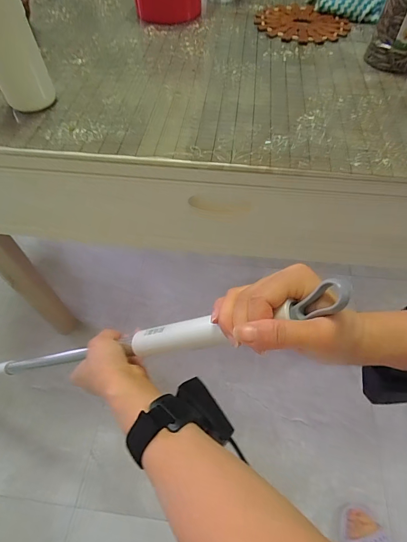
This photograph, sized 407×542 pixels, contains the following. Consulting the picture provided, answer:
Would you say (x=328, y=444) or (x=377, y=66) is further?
(x=328, y=444)

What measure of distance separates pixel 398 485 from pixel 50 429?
3.252 ft

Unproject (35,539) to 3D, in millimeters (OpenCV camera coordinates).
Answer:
(-419, 671, 852)

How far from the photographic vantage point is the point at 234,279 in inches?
46.30

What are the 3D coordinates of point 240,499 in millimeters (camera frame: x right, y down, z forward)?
(26, 158, 232)

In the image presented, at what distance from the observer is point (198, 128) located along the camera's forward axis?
0.471 metres

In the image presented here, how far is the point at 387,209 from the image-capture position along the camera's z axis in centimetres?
46.4

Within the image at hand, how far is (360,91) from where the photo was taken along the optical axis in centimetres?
52.6

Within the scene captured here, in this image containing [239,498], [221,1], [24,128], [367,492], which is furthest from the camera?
[367,492]

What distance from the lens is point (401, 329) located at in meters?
0.237

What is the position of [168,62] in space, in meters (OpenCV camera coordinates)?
(-0.064, -0.390, 0.593)

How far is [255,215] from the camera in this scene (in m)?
0.506

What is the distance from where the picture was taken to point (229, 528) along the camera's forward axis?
0.707 feet

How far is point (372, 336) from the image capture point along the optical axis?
236 millimetres

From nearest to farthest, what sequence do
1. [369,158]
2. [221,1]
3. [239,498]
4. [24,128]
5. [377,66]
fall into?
1. [239,498]
2. [369,158]
3. [24,128]
4. [377,66]
5. [221,1]

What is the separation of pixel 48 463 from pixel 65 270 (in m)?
0.696

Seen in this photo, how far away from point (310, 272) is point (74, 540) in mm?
996

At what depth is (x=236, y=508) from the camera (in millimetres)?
226

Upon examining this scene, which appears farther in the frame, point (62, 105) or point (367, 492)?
point (367, 492)

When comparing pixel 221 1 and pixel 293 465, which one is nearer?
pixel 221 1

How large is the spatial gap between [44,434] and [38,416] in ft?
0.188

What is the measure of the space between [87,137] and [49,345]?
862 millimetres

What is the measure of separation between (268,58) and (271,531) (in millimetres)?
683
